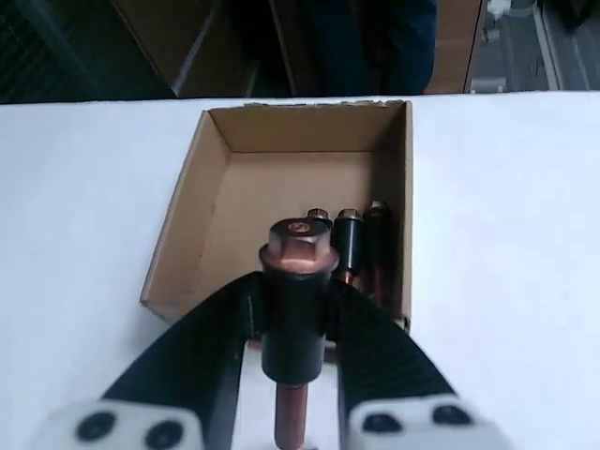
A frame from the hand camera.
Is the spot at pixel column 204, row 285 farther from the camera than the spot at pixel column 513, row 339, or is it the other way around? spot at pixel column 204, row 285
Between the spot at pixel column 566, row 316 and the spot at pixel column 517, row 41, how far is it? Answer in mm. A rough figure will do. 1420
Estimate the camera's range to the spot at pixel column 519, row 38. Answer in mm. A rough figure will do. 1393
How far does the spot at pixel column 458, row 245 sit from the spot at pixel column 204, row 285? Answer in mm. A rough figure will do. 174
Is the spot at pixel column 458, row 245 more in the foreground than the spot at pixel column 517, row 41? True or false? True.
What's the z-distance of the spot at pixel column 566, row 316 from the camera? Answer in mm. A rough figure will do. 244
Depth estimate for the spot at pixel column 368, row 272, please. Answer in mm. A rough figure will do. 268
